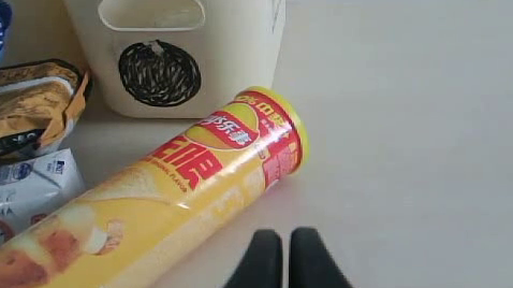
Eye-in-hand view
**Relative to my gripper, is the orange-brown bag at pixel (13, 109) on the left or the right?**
left

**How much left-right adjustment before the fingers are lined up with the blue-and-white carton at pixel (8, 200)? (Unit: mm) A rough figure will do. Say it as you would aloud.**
left: one hundred seventy millimetres

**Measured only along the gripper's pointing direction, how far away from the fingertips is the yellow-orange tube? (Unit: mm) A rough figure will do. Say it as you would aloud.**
one hundred fifty-eight millimetres

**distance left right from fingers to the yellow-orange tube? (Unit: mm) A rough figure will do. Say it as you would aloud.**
left: seventy-three millimetres

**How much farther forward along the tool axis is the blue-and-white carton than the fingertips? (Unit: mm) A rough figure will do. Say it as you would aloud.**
one hundred ninety-one millimetres

